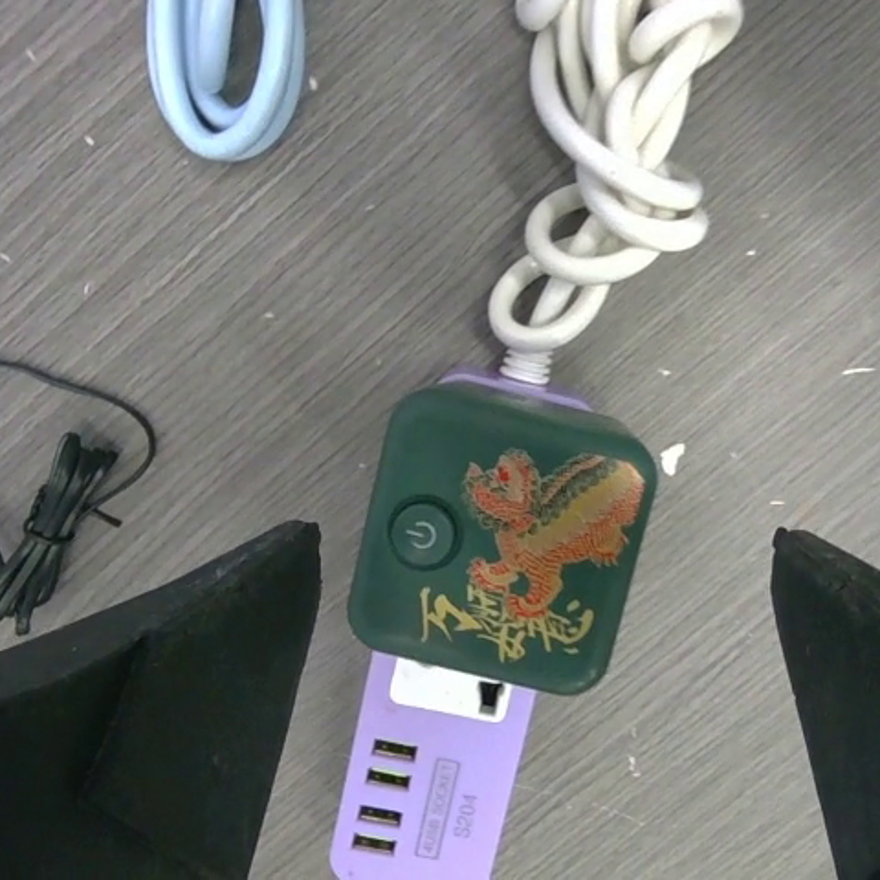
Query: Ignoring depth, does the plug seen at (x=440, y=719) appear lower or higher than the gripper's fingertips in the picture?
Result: Lower.
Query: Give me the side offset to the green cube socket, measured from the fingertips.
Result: 0.6 centimeters to the left.
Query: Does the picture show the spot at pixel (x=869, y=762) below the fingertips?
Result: Yes.
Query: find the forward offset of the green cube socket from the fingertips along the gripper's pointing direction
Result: 1.4 centimeters.
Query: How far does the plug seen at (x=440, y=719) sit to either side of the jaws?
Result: 3.1 centimeters to the left.
